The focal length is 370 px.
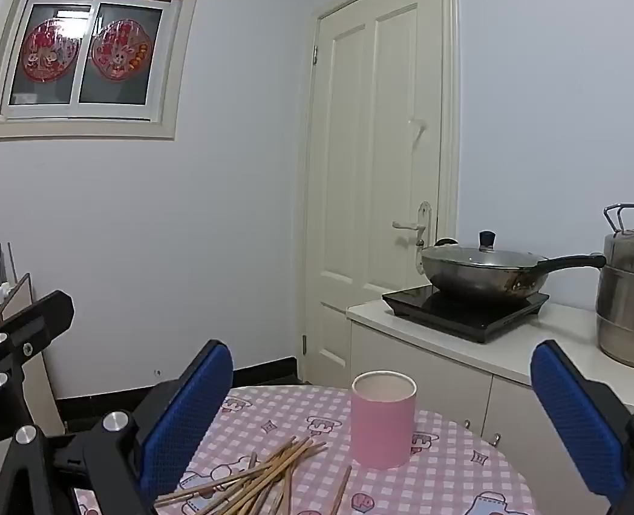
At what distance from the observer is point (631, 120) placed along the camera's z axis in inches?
25.81

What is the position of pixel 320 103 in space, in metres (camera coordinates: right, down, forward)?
(0.002, -0.765, 1.769)

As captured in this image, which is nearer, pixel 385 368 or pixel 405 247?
pixel 385 368

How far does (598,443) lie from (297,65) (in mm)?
2106

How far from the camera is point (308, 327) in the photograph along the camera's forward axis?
6.508 ft

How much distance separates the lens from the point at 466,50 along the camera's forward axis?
1061mm

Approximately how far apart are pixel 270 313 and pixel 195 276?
46.9cm

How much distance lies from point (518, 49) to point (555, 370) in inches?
46.88

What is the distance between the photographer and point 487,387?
0.579 m

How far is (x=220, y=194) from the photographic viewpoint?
69.48 inches

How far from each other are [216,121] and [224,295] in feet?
2.782

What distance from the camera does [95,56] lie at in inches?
53.85

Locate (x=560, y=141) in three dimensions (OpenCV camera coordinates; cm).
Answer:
(66.5, -32.2, 84.1)

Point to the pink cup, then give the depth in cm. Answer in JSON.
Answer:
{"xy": [383, 417], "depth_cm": 40.8}

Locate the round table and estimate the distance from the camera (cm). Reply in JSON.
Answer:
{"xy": [443, 496], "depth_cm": 35.7}

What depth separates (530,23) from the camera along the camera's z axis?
84.7cm

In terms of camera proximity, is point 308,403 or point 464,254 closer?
point 308,403

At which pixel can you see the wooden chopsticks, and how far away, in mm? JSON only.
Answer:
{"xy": [255, 493], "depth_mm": 363}

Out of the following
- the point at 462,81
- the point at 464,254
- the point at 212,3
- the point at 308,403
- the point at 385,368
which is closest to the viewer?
the point at 308,403

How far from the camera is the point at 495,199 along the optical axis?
1.045 meters
